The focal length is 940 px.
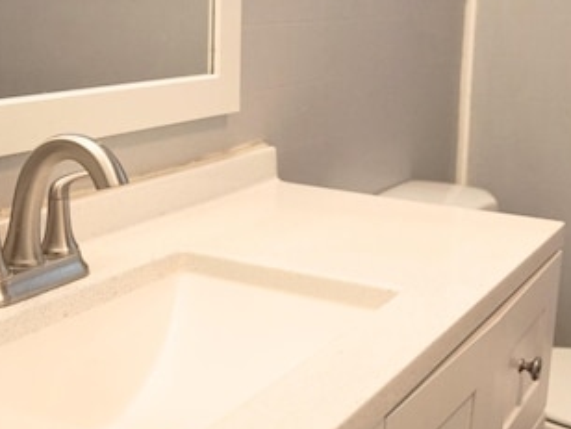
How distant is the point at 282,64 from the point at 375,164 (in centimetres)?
43

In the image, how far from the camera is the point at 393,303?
38.1 inches

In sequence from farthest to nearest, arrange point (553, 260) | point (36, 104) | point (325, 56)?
1. point (325, 56)
2. point (553, 260)
3. point (36, 104)

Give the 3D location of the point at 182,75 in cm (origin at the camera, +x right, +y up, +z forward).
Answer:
(-15, 20, 133)

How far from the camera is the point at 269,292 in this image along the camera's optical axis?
107 cm

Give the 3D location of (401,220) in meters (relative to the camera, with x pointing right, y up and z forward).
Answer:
(0.16, -0.01, 1.31)

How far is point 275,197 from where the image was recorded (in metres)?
1.43

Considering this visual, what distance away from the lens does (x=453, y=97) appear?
88.8 inches

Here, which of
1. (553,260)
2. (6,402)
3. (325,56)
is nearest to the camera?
(6,402)

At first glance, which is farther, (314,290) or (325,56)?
(325,56)

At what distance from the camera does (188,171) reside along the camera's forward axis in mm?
1321

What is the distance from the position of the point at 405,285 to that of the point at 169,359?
0.28 metres

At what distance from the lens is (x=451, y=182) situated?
233 cm

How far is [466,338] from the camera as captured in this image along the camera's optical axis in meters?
0.99

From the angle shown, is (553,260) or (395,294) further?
(553,260)

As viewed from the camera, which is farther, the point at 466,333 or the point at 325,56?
the point at 325,56

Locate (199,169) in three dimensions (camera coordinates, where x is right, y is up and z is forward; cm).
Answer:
(-12, 6, 134)

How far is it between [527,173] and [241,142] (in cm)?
103

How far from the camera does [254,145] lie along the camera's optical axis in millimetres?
1496

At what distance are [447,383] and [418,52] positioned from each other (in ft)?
3.91

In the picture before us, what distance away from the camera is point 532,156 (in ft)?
7.40

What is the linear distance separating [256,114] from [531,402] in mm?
603

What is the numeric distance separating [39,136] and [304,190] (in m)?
0.51
